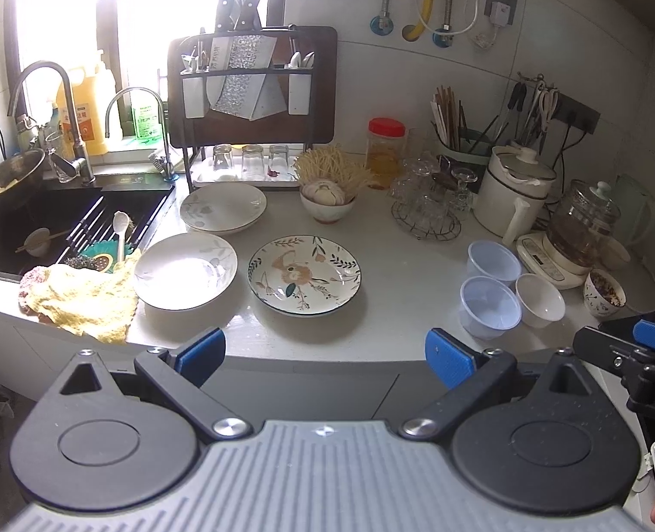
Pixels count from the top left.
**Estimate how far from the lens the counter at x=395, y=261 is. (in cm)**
60.4 centimeters

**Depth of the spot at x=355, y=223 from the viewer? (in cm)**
68.2 centimeters

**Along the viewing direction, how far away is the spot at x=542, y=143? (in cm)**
68.9 centimeters

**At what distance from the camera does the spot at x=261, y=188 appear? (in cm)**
73.2 centimeters

